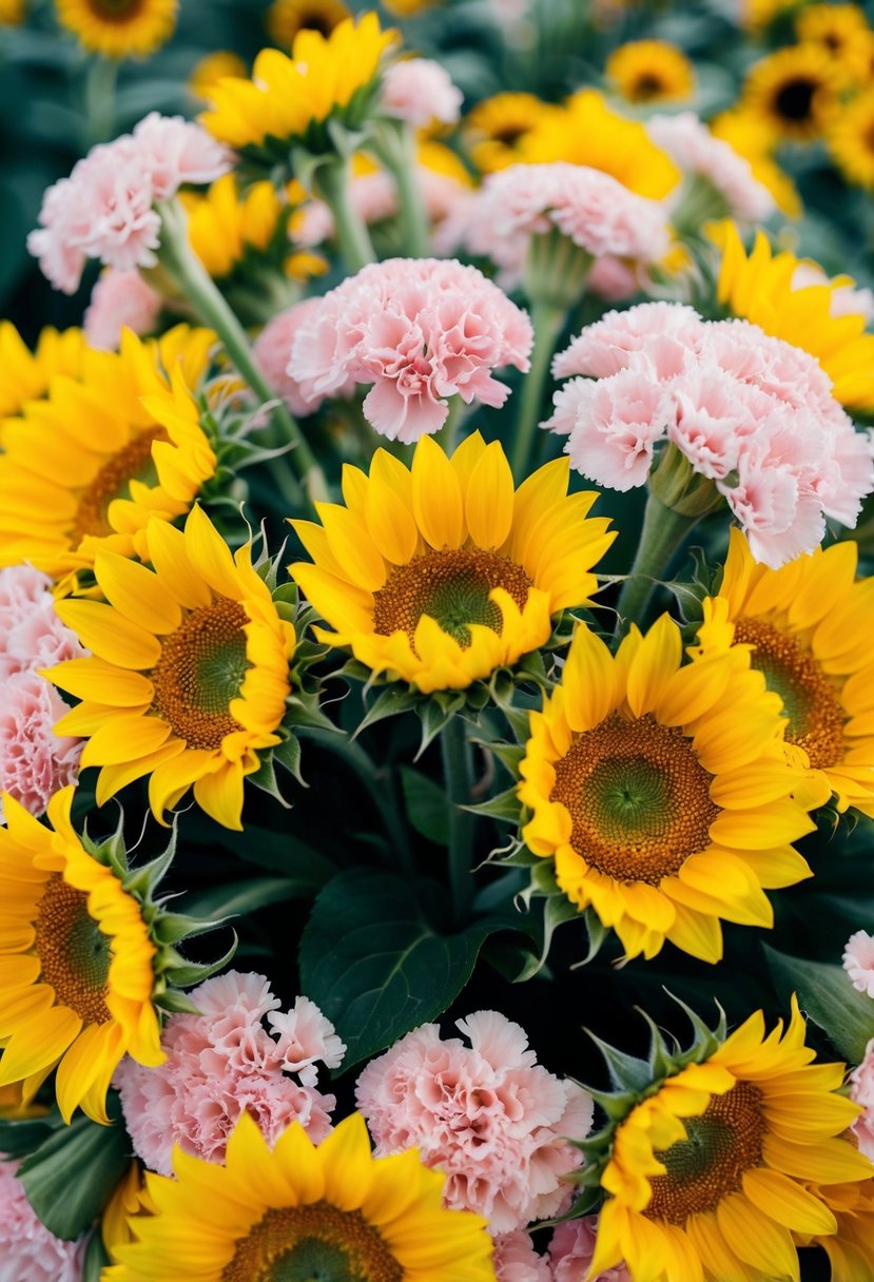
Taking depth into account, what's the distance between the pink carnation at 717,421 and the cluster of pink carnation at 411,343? About 0.095 meters
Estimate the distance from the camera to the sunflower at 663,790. About 0.526 meters
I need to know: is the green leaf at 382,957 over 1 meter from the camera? No
